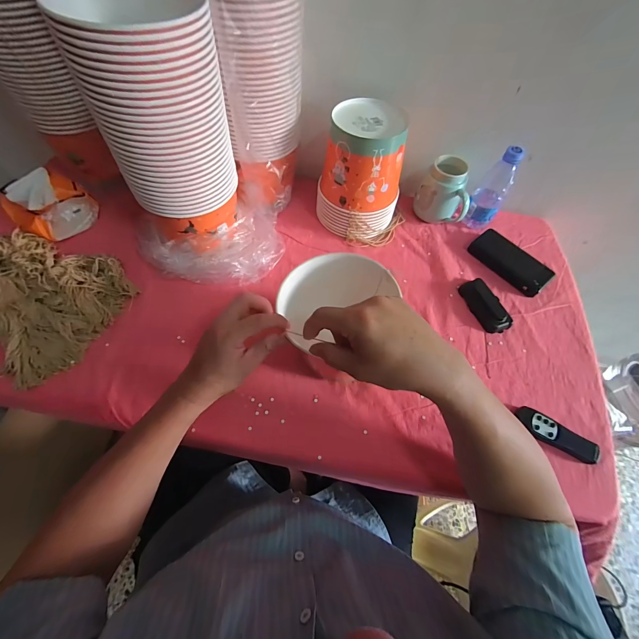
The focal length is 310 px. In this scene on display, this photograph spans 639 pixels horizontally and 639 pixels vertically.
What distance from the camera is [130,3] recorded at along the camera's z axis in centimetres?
36.7

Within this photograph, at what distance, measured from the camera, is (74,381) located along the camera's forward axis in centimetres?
48.4

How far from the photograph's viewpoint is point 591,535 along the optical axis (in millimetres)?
476

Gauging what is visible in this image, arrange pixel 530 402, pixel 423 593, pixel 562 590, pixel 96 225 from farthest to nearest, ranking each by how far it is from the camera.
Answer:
1. pixel 96 225
2. pixel 530 402
3. pixel 423 593
4. pixel 562 590

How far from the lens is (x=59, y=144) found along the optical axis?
24.17 inches

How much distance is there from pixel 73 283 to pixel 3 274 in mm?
110

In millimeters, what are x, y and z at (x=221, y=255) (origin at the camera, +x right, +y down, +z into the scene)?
(-179, -116, 560)

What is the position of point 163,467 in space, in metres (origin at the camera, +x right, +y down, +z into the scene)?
(-0.195, 0.185, 0.386)

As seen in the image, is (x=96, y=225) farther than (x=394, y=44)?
Yes

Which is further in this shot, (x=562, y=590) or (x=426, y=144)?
(x=426, y=144)

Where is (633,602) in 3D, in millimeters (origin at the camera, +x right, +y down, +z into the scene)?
(1071, 967, 1054)

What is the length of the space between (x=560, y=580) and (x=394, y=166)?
0.578 meters

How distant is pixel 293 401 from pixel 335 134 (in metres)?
0.451

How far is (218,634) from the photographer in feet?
0.776

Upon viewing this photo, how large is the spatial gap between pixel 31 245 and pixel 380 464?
0.728m

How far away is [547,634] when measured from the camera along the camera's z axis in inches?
9.68

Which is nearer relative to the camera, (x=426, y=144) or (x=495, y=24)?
(x=495, y=24)

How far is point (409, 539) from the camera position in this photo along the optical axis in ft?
2.062

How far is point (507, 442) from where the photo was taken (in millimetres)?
313

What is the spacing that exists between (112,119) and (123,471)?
0.422 m

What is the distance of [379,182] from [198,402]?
46.5 centimetres

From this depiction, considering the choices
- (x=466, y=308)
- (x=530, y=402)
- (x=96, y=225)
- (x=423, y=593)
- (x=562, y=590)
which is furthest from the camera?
(x=96, y=225)

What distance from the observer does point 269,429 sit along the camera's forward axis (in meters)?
0.459
